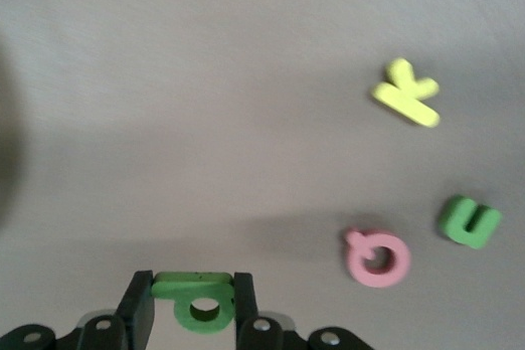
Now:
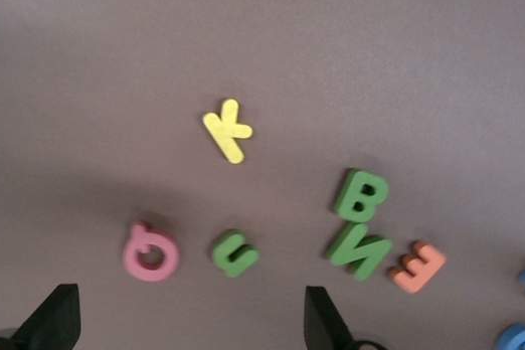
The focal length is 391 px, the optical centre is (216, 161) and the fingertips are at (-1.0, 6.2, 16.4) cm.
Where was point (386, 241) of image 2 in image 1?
out of view
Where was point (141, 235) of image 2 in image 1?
[360, 242]
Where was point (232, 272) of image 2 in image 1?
[477, 242]
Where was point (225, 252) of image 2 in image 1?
[460, 224]
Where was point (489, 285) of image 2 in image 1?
out of view
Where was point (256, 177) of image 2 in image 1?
[460, 129]
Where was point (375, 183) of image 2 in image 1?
out of view
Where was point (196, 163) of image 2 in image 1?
[386, 143]
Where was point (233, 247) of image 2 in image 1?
[467, 215]
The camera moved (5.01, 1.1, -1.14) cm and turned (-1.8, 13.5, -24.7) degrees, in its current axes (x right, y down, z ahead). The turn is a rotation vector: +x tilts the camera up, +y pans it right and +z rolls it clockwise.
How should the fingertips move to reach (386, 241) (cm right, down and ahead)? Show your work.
Same point in image 1: out of view, so can't triangulate
Estimated depth ≈ 24.4 cm
Right of the camera = (x - centre x) × depth / focal length = (386 - 216) × 24.4 / 391 = 10.6 cm
Down from the camera = (y - centre y) × depth / focal length = (241 - 161) × 24.4 / 391 = 5.0 cm
Offset = (right, down, depth) - fingertips = (10.6, 5.0, 24.4) - (-1.0, 6.2, 16.4) = (11.6, -1.2, 8.0) cm
If I closed now, would that point be between the fingertips? no
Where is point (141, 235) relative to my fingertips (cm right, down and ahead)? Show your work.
Same point in image 1: (360, 242)
Lens distortion: small
Corrected for the turn = (360, 242) rotated by (1.8, -13.5, 24.7) degrees = (223, 257)
Shift in x = 223 - 141 = 82 px
Pixels from centre = 223 - 216 = 7 px
Depth = (focal length × move right - pixels from centre × move ahead) / shift = (391 × 5.01 - 7 × (-1.14)) / 82 = (1958.91 - (-7.98)) / 82 = 1966.89 / 82 = 24.0 cm
Right of the camera = (x - centre x) × depth / focal length = (141 - 216) × 24.0 / 391 = -4.6 cm
Down from the camera = (y - centre y) × depth / focal length = (235 - 161) × 24.0 / 391 = 4.5 cm
Offset = (right, down, depth) - fingertips = (-4.6, 4.5, 24.0) - (-1.0, 6.2, 16.4) = (-3.6, -1.7, 7.6) cm
If I closed now, would that point be between the fingertips? no
